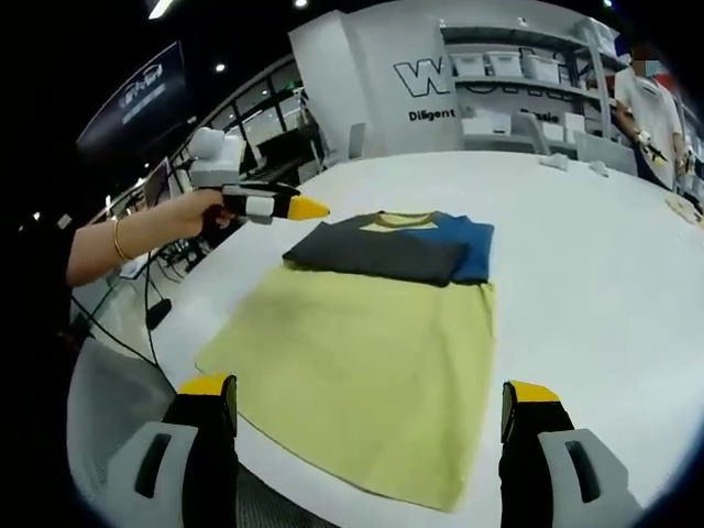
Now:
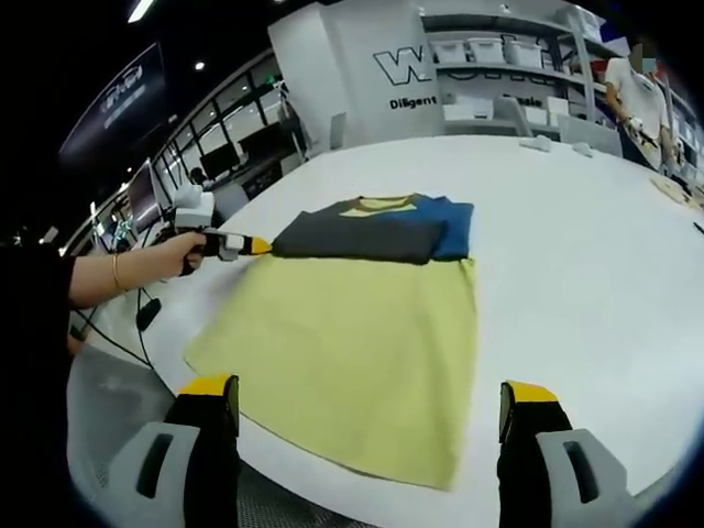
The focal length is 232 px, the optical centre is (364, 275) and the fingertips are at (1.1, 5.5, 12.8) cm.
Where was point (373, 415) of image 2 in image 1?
[385, 436]
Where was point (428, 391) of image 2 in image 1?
[441, 414]
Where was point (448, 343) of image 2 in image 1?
[464, 369]
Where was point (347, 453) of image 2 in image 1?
[356, 472]
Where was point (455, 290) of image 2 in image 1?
[474, 316]
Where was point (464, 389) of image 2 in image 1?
[477, 414]
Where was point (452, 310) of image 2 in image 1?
[470, 336]
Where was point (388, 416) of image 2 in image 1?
[400, 437]
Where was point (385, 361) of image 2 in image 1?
[400, 383]
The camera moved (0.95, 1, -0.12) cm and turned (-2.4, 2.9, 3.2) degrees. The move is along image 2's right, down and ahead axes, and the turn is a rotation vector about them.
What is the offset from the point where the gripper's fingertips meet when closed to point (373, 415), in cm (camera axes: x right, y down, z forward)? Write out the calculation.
Same point in image 1: (385, 436)
Lens distortion: too large to triangulate
Depth by eye ≈ 16.2 cm
Right of the camera ≈ 0.7 cm
Down from the camera ≈ 11.2 cm
From the fingertips = (right, down, depth) - fingertips = (0.7, 11.2, 16.2) - (1.1, 5.5, 12.8) = (-0.4, 5.7, 3.4) cm
Between the fingers? no
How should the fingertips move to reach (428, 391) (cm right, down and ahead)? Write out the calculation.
Same point in image 1: (441, 414)
Lens distortion: too large to triangulate
Depth by eye ≈ 16.7 cm
Right of the camera ≈ 5.2 cm
Down from the camera ≈ 9.4 cm
From the fingertips = (right, down, depth) - fingertips = (5.2, 9.4, 16.7) - (1.1, 5.5, 12.8) = (4.1, 3.9, 3.9) cm
Between the fingers? no
